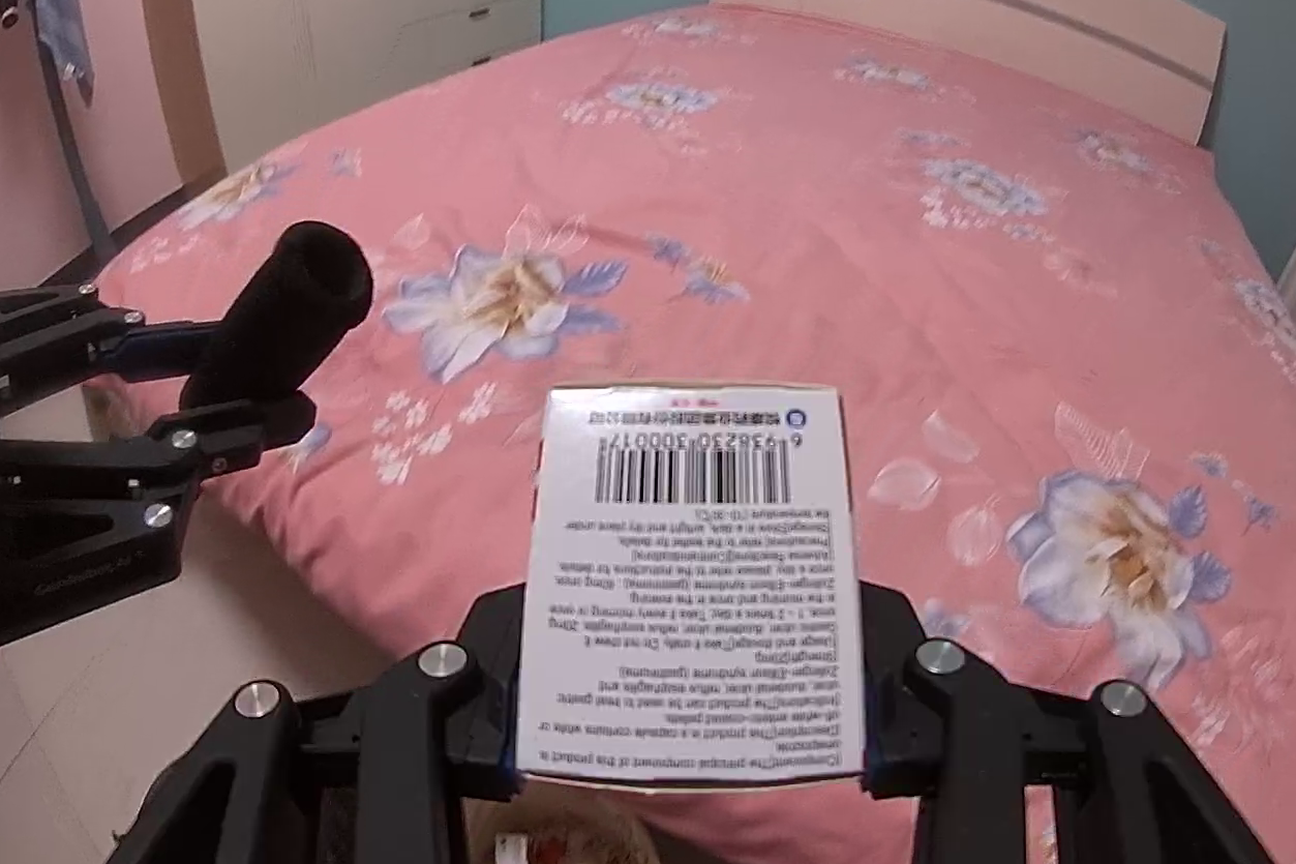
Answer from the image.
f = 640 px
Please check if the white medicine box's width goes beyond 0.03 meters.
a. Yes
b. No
a
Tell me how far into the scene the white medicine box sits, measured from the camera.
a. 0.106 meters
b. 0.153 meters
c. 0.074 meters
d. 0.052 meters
c
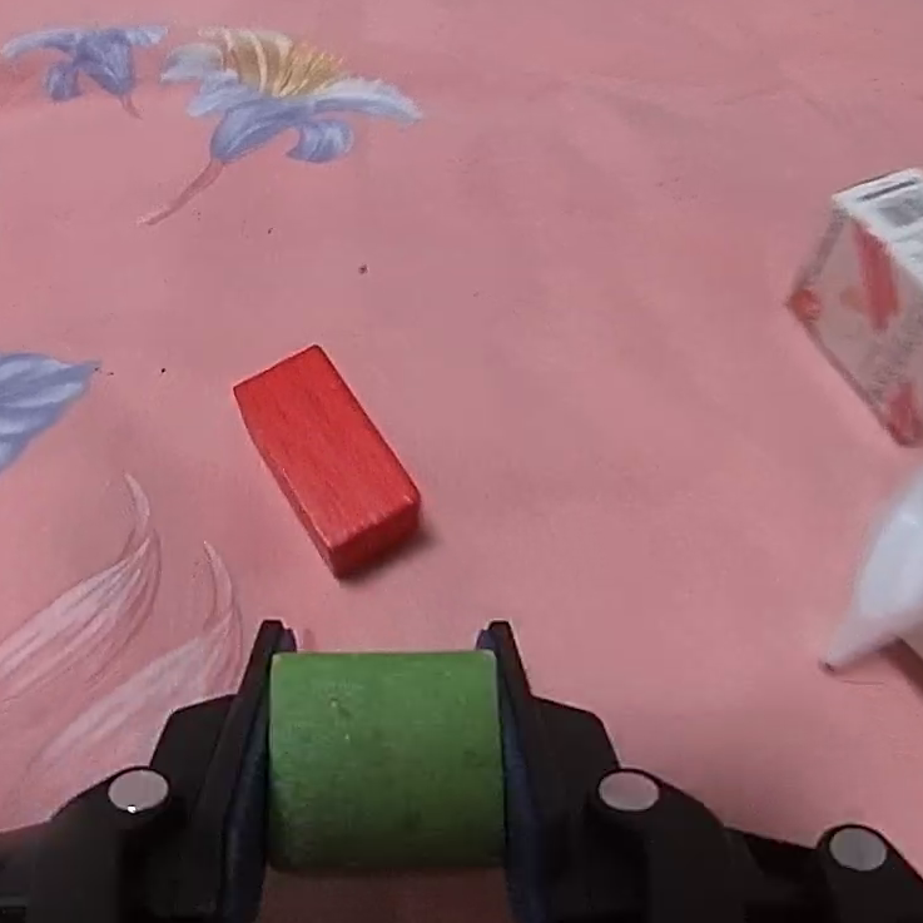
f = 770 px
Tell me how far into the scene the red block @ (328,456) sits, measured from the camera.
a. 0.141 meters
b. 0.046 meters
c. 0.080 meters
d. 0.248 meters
a
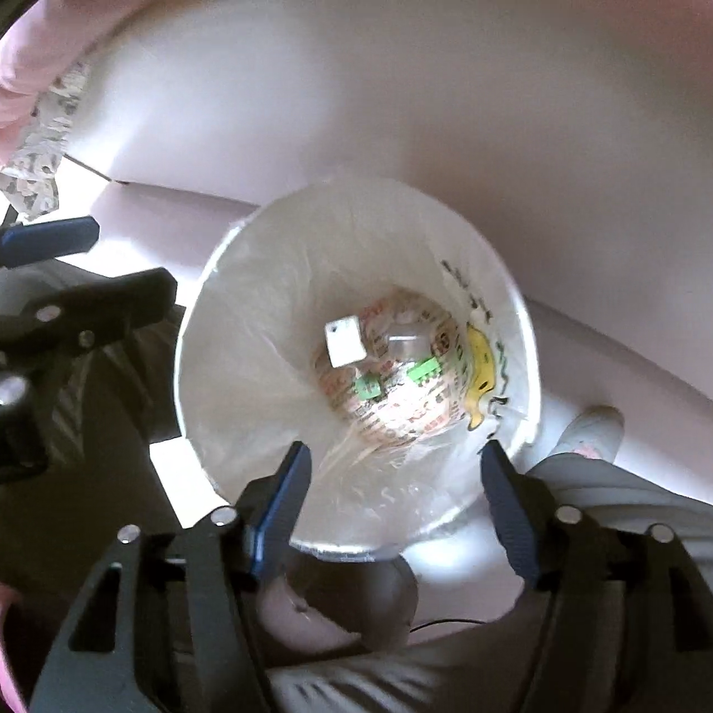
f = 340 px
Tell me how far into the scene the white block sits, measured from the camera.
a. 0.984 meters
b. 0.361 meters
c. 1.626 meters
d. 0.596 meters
b
